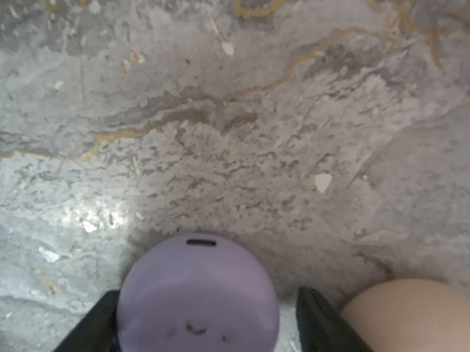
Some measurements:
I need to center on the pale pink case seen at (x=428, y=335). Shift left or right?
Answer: To reach the pale pink case seen at (x=428, y=335), the hand has to go right.
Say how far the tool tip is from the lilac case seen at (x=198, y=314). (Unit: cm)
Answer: Right now, the lilac case seen at (x=198, y=314) is 2.4 cm from the gripper tips.
